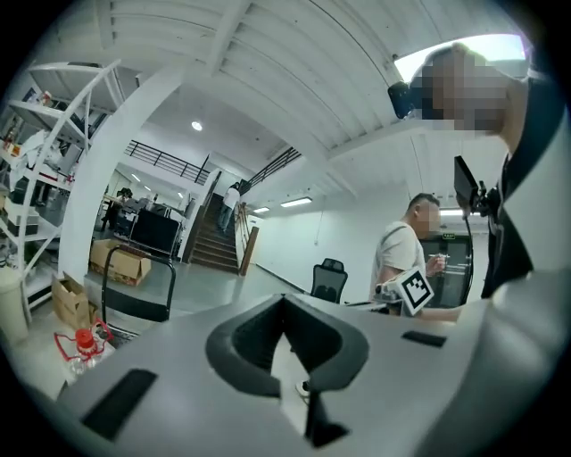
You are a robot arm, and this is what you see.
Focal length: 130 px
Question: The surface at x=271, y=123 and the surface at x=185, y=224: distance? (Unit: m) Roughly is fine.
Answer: 3.2

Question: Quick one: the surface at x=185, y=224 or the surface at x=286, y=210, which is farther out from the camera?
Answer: surface at x=286, y=210

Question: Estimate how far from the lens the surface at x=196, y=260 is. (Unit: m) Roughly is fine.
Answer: 2.8

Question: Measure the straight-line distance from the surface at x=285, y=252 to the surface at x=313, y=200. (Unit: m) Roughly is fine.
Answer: 1.8

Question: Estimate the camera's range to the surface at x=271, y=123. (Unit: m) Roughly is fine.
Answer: 1.5

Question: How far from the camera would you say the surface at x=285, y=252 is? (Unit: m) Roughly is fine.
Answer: 4.1

